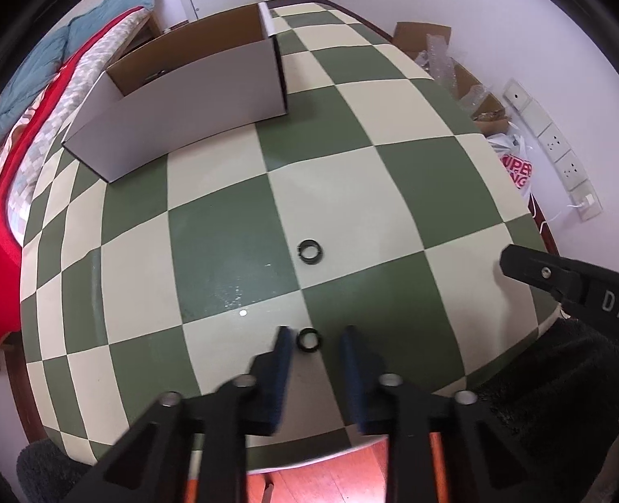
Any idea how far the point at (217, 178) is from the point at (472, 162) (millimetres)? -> 192 mm
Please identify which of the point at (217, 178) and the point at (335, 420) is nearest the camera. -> the point at (335, 420)
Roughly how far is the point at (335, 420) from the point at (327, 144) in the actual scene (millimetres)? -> 176 mm
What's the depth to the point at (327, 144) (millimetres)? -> 164 mm
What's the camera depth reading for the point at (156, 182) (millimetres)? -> 167 mm
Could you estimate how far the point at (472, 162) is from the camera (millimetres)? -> 156 mm
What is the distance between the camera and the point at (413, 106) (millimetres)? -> 175 mm
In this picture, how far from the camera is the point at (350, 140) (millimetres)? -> 165 mm
